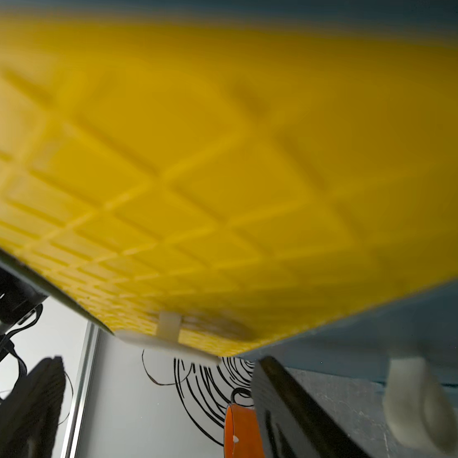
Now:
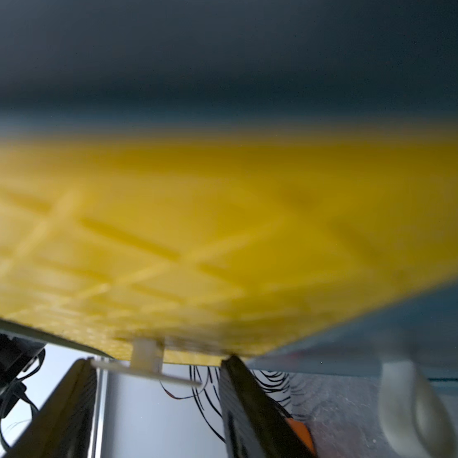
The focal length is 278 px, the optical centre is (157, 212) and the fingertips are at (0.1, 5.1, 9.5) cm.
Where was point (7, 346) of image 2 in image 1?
[15, 288]
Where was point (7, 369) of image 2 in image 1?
[13, 310]
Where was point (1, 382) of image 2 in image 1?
[8, 319]
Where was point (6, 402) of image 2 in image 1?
out of view
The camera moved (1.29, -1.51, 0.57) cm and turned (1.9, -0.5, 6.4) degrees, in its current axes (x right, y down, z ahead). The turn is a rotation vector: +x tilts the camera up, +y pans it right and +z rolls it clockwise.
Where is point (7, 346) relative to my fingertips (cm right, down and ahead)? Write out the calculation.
Same point in image 1: (15, 288)
Lens distortion: small, but non-square pixels can throw off triangulation
Estimated depth ≈ 15.2 cm
Right of the camera ≈ -8.2 cm
Down from the camera ≈ 6.9 cm
From the fingertips = (right, down, depth) - fingertips = (-8.2, 6.9, 15.2) - (0.1, 5.1, 9.5) = (-8.3, 1.8, 5.7) cm
Would closing now pinch that exact spot? no
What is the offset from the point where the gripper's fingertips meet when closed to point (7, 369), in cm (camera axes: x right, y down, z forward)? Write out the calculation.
Same point in image 1: (13, 310)
Lens distortion: small, but non-square pixels can throw off triangulation
Estimated depth ≈ 14.7 cm
Right of the camera ≈ -8.0 cm
Down from the camera ≈ 7.8 cm
From the fingertips = (right, down, depth) - fingertips = (-8.0, 7.8, 14.7) - (0.1, 5.1, 9.5) = (-8.1, 2.7, 5.2) cm
Would closing now pinch that exact spot? no
